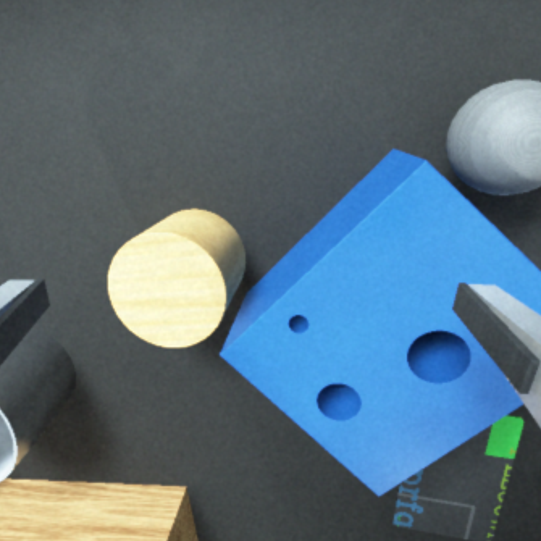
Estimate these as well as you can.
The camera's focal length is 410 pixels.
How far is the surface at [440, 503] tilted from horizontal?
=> 0°
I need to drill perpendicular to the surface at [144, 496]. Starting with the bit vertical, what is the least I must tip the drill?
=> 90°
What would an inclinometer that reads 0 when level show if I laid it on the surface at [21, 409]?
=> 88°
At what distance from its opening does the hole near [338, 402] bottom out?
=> 21 mm
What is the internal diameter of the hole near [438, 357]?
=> 21 mm
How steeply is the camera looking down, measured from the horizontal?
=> 69°
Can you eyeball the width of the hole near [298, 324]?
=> 8 mm
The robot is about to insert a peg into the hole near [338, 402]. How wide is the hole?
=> 17 mm
